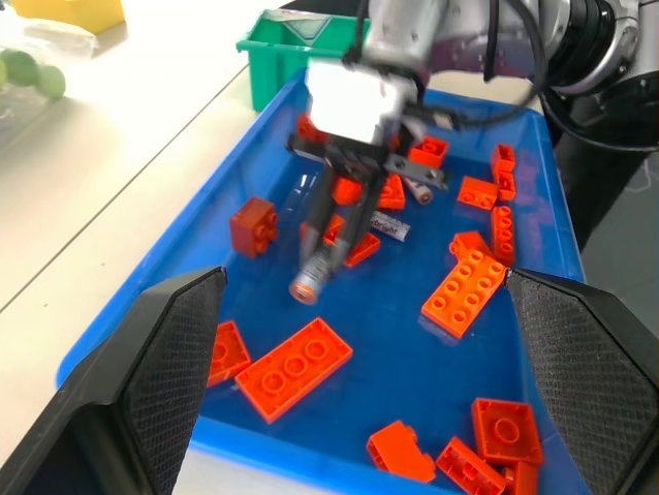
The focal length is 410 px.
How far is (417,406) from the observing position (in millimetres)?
222

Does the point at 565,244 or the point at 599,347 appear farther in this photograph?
the point at 565,244

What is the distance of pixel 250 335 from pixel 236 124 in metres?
0.258

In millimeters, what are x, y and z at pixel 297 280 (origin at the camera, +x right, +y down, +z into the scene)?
(-20, 22, 261)

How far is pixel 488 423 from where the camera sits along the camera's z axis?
0.669ft

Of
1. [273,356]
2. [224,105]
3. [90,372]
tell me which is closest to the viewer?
[90,372]

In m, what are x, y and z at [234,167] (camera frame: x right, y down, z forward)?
(-0.065, -0.054, 0.276)

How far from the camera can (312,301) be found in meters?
0.261

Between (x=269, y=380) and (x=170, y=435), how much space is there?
0.152 metres

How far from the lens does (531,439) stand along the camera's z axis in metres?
0.198

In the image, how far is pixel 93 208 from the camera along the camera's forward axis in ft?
1.060

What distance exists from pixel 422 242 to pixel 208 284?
0.244 m

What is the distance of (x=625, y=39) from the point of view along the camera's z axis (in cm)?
26.7

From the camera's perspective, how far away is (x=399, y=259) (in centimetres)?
29.9

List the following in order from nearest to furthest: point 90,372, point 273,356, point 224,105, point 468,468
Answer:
point 90,372 → point 468,468 → point 273,356 → point 224,105

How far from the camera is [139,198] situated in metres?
0.332

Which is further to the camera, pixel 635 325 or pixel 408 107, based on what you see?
pixel 408 107

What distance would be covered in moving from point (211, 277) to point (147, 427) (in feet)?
0.124

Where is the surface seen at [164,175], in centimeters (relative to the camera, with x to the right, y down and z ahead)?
(-14.5, -6.3, 35.5)

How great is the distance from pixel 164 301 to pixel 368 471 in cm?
12.0

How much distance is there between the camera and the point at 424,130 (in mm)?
255

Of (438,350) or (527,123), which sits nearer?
(438,350)

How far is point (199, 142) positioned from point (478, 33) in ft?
0.867
